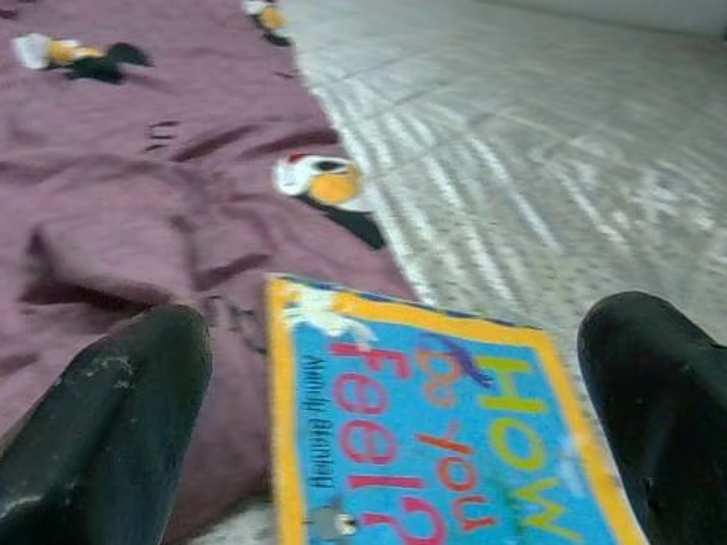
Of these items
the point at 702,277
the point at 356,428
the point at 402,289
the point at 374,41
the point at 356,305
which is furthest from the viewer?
the point at 374,41

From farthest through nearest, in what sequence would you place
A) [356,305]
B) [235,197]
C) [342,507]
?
[235,197] → [356,305] → [342,507]

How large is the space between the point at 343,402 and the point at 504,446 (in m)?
0.09

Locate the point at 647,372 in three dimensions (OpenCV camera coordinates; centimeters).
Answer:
(3.8, 1.4, 8.1)

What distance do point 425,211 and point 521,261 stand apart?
3.66 inches

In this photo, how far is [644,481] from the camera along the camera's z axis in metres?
0.08

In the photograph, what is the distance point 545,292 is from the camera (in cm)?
45.3

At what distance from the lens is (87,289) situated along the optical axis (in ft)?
0.85

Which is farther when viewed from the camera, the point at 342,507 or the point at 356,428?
the point at 356,428

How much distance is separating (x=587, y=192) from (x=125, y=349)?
1.998 ft

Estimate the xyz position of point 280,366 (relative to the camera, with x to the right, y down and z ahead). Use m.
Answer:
(-0.038, 0.043, 0.272)

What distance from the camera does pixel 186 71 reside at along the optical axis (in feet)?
2.05

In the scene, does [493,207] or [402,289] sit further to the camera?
[493,207]

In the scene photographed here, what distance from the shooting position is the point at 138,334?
0.269ft

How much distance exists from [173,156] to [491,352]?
0.28 metres

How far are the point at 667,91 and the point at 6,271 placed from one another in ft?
3.49

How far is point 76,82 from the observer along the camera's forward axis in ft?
1.81

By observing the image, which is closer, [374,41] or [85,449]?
[85,449]

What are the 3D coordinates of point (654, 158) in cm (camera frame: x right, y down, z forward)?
(35.8, -14.0, 74.3)

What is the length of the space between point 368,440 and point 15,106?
0.43m

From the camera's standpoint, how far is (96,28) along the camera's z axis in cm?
67.3

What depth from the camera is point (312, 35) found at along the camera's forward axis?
893 millimetres

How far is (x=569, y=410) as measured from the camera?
333mm
